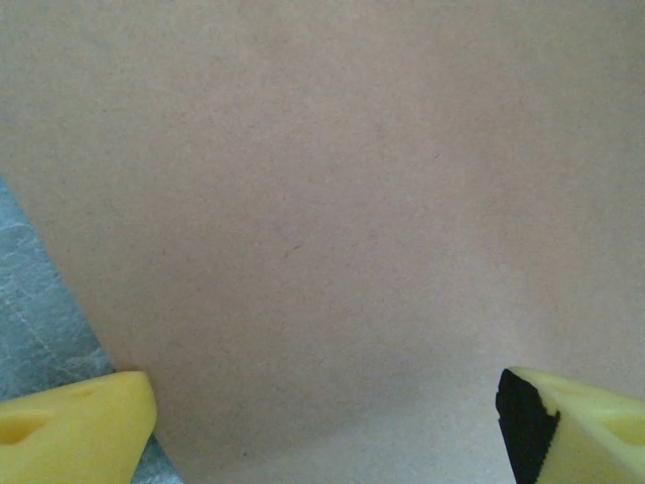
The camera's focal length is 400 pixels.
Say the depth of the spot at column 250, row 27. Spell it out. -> Ninety-nine millimetres
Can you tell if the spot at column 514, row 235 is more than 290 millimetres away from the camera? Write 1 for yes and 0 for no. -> 0
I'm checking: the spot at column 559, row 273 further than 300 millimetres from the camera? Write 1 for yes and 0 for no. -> 0
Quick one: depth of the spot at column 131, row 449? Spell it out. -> Eighty-seven millimetres
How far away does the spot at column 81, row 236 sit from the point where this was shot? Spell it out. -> Eighty-nine millimetres
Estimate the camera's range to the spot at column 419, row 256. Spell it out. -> One hundred fifteen millimetres
